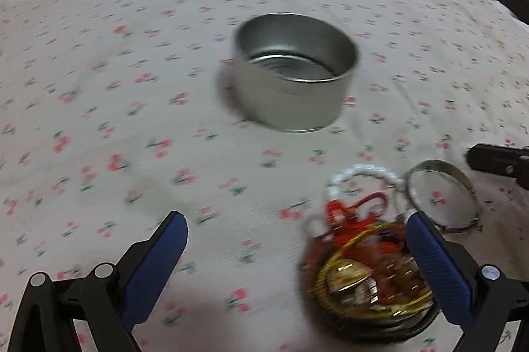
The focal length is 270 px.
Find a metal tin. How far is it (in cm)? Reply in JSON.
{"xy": [295, 65], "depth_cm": 24.4}
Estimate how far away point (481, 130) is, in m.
0.238
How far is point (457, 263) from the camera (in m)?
0.070
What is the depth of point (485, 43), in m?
0.345
